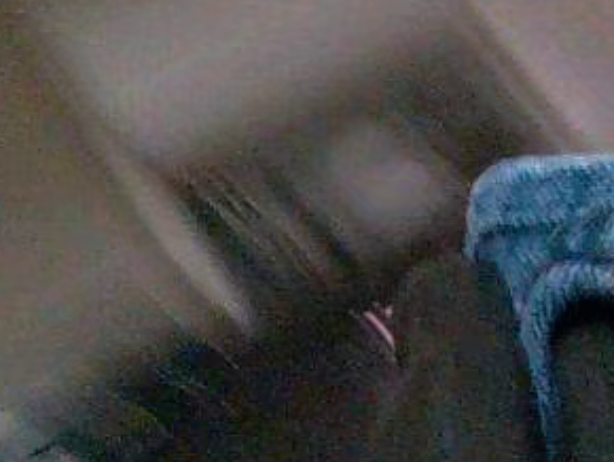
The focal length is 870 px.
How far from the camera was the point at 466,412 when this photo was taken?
0.218 ft

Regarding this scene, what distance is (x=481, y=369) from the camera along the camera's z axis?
7.0 centimetres

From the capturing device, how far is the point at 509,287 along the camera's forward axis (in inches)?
3.43

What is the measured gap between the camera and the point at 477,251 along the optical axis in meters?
0.094

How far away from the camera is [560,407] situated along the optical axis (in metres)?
0.069

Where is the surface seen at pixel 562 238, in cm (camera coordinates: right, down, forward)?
(2.5, 0.1, 8.2)

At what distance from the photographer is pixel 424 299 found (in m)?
0.082

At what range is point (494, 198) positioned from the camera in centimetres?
9.4

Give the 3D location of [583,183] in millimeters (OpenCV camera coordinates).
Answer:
(28, -5, 85)

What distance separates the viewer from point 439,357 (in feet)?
0.238

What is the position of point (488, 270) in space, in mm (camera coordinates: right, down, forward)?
(19, 4, 91)

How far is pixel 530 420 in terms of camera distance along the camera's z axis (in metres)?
0.067
